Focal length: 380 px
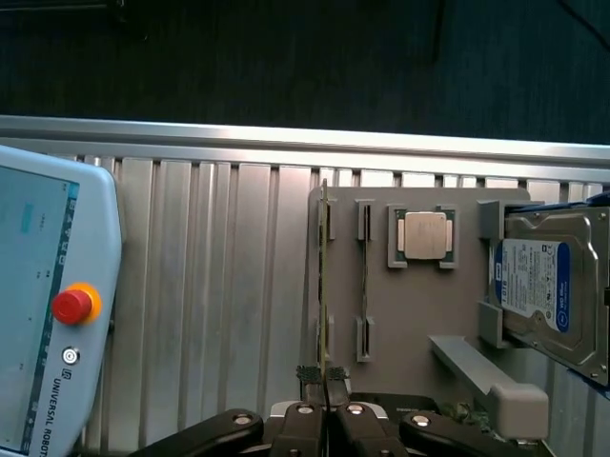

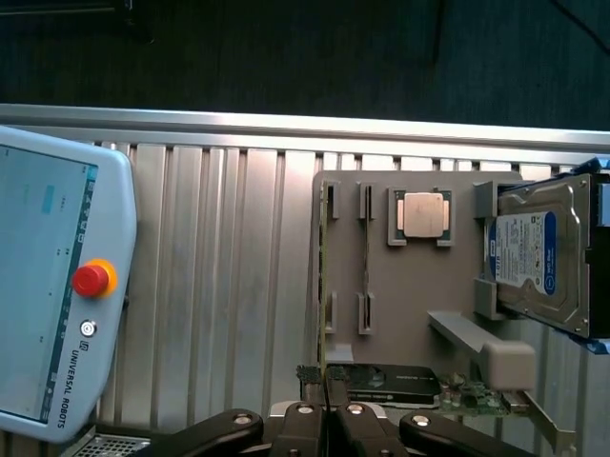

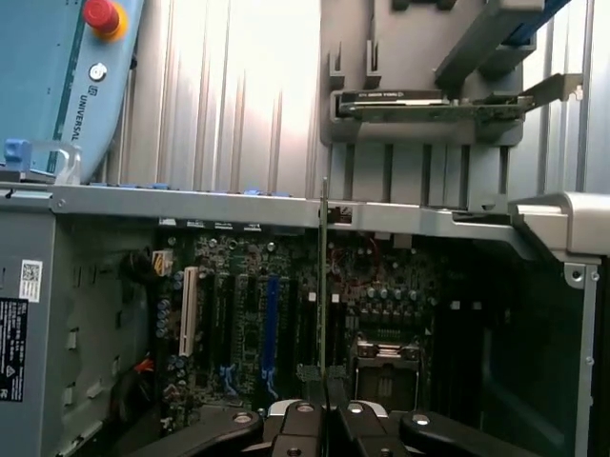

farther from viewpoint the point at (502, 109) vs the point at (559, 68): the point at (559, 68)
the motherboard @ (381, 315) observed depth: 0.367 m
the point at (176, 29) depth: 0.396 m
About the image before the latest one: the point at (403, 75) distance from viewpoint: 1.231 m
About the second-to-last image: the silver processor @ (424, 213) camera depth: 0.361 m
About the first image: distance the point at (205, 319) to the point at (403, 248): 0.204 m
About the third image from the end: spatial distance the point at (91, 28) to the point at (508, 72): 1.381 m
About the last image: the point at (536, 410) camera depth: 0.279 m
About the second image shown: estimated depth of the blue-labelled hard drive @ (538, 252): 0.273 m
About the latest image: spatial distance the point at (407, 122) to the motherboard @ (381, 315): 0.188 m
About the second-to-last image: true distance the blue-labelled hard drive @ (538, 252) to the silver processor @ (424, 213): 0.110 m
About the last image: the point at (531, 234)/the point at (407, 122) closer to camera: the point at (531, 234)
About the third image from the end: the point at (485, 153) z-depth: 0.361 m
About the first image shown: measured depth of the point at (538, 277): 0.268 m
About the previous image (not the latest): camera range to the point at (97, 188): 0.357 m
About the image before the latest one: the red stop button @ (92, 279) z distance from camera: 0.337 m
